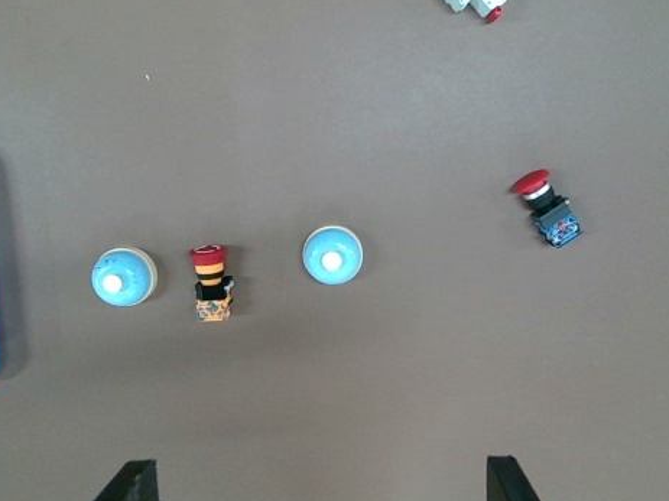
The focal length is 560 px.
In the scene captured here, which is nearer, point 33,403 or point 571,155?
point 571,155

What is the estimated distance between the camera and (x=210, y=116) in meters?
0.587

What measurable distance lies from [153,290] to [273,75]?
0.872ft

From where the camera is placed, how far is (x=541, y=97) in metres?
0.571

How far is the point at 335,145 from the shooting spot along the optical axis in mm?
587

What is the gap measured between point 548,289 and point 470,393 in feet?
0.483

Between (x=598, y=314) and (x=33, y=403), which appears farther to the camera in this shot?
(x=33, y=403)

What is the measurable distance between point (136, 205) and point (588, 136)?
483 millimetres

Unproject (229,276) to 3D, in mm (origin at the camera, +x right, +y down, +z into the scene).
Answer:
(-114, 29, 612)

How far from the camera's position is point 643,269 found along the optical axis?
598mm

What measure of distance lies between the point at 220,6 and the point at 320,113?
0.143 metres

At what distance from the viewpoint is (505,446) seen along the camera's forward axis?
64.1 centimetres

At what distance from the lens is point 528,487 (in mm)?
127

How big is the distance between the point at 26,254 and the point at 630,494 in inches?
29.53

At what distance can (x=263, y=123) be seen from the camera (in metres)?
0.586

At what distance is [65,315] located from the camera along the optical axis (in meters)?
0.631

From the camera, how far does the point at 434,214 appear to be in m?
0.596

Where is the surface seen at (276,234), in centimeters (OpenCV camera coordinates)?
(-6.1, -1.7, 60.6)

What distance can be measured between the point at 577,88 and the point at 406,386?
0.369 m

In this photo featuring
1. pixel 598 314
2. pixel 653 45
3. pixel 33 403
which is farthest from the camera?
pixel 33 403

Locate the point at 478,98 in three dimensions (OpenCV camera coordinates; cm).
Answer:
(14.9, -15.6, 57.3)

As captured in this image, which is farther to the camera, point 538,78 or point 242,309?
point 242,309

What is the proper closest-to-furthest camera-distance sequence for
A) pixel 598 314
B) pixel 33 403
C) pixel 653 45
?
pixel 653 45 → pixel 598 314 → pixel 33 403
